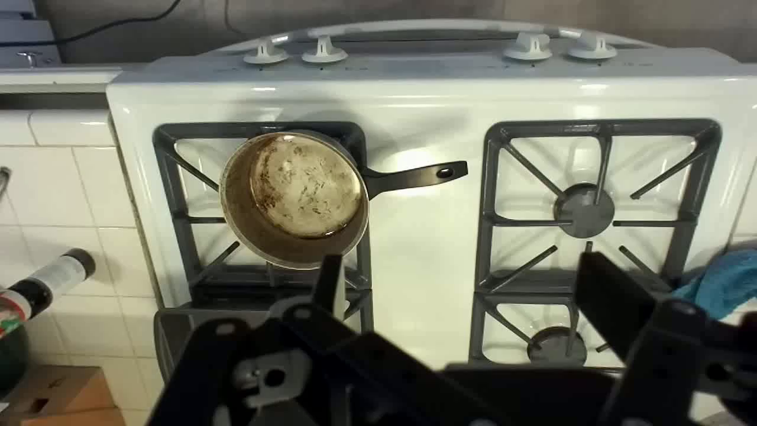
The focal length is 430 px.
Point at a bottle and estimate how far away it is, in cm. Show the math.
Location: (32, 293)
Edge pixels: (31, 275), (50, 304)
Size in pixels = sqrt((50 - 31)**2 + (304 - 275)**2) = 35 px
Actual size ~ 4.2 cm
Depth = focal length * actual size / size in pixels = 430 * 4.2 / 35 = 51.6 cm
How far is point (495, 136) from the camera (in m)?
0.515
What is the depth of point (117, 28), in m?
1.366
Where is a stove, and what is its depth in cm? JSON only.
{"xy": [629, 125], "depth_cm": 49.7}
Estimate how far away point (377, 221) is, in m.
0.578
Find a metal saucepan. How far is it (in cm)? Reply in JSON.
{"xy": [295, 190], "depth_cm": 52.8}
